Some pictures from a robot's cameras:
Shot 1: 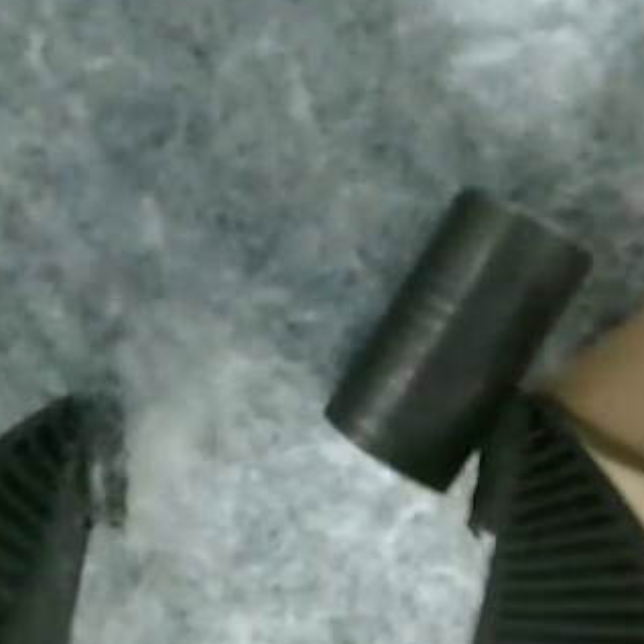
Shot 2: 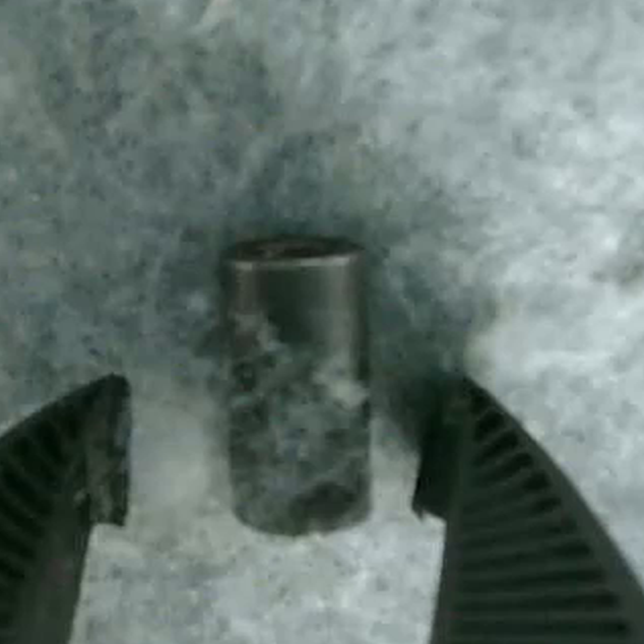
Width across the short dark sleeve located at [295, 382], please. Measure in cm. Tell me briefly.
About 1.7 cm, judging by the image.
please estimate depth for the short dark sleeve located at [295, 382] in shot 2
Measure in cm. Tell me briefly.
About 11.0 cm from the camera.
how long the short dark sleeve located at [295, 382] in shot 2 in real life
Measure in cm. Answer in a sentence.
It comes to about 3.7 cm.
